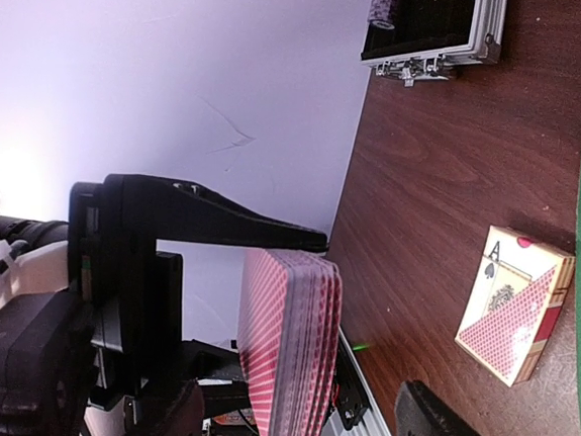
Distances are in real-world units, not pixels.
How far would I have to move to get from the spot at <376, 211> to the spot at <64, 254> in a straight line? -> Roughly 0.354 m.
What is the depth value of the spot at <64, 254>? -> Roughly 0.115 m.
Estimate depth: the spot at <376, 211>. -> Roughly 0.410 m.
